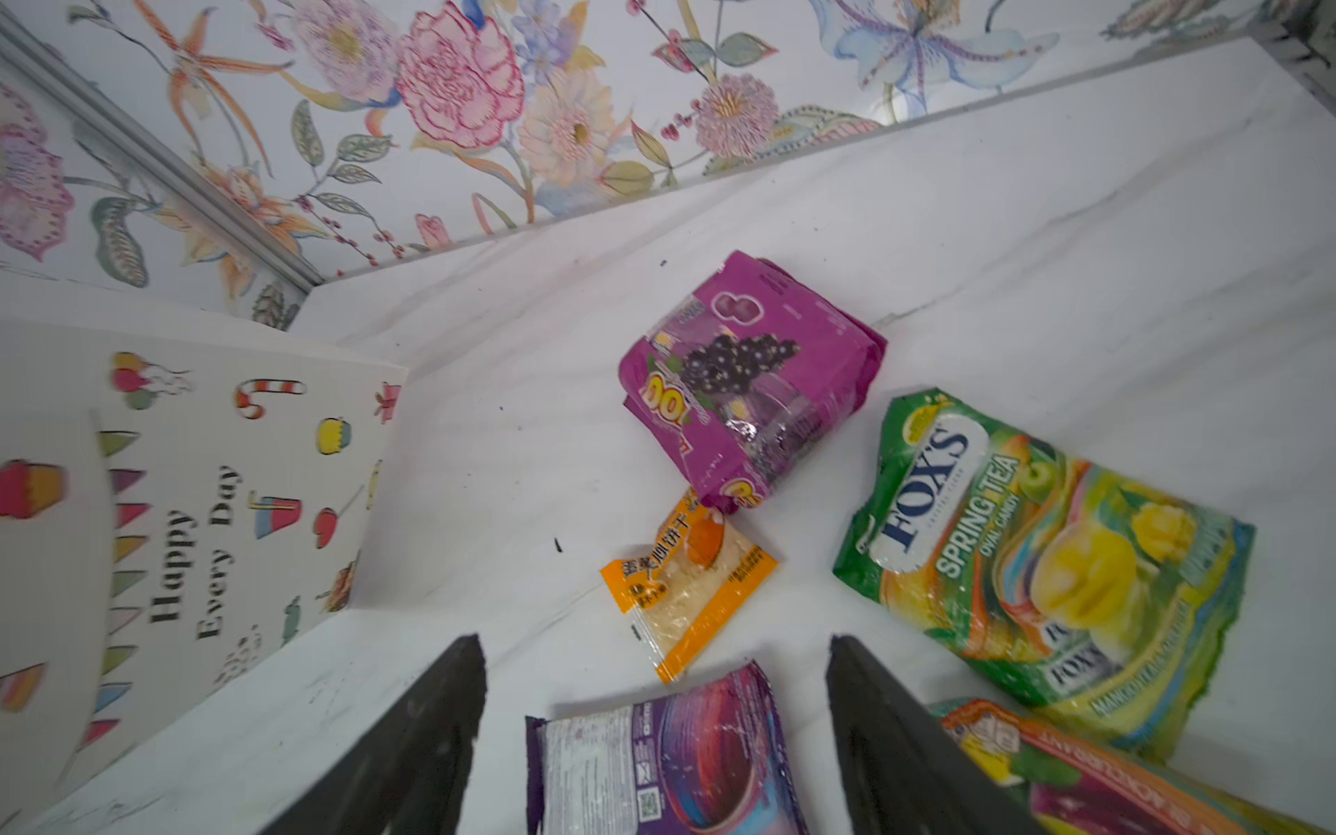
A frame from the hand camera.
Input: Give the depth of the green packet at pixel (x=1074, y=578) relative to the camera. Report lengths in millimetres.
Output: 224
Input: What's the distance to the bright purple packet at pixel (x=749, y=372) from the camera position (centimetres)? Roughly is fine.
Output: 32
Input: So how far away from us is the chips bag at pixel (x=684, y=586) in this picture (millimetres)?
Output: 300
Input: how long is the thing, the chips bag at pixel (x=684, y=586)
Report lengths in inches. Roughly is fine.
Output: 4
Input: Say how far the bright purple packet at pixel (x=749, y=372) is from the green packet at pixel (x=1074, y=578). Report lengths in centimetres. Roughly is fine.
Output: 19
